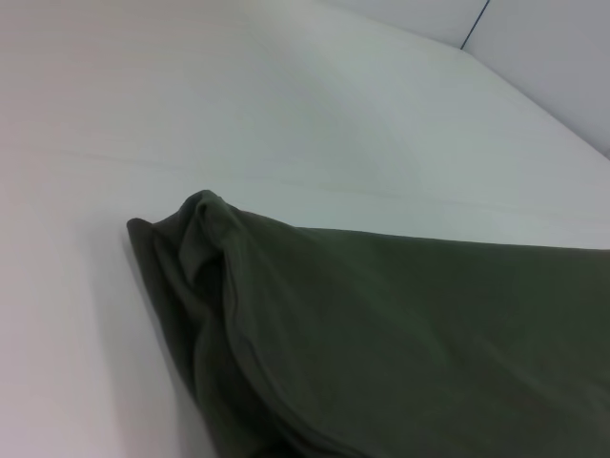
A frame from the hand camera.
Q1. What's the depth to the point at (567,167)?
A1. around 81.4 cm

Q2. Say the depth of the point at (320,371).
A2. around 28.6 cm

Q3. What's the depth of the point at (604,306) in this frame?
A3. around 49.1 cm

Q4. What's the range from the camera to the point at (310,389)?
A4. around 27.2 cm

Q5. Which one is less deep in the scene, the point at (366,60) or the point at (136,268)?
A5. the point at (136,268)

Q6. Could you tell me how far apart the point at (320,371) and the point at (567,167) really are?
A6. around 66.0 cm

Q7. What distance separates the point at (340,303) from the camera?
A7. around 33.6 cm

